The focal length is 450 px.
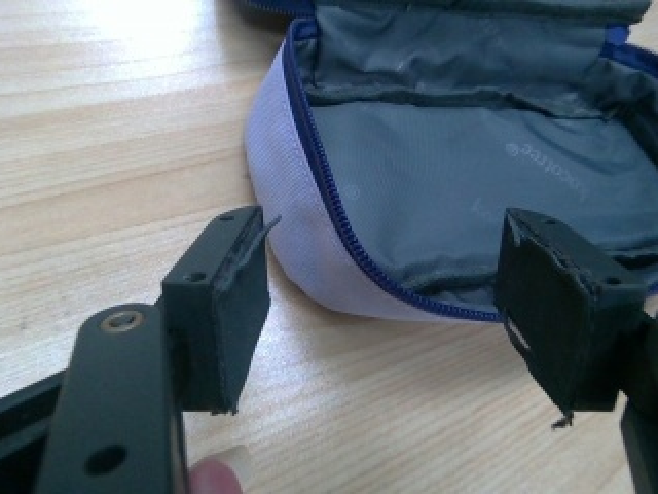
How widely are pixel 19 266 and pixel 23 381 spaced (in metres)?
0.035

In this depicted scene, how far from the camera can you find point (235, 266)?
0.087 meters

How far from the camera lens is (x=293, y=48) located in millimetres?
152

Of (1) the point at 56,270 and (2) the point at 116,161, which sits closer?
(1) the point at 56,270

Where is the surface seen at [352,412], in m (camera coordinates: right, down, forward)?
(0.008, 0.053, 0.142)

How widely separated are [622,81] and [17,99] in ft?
0.893

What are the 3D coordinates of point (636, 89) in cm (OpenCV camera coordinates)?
(16.1, -8.3, 22.3)

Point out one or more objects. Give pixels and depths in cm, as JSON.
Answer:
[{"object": "pouch", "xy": [494, 163], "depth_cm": 19.8}]

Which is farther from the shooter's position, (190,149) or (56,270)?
(190,149)

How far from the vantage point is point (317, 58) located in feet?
0.622

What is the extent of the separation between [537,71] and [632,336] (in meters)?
0.186

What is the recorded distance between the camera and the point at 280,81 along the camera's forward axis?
0.150 metres

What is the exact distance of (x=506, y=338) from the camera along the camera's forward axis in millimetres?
168

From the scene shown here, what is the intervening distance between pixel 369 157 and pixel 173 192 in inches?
2.96

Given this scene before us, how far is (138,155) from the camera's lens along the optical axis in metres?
0.165

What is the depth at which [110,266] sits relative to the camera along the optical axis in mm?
145

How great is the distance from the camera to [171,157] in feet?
0.551

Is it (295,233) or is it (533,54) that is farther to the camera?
(533,54)
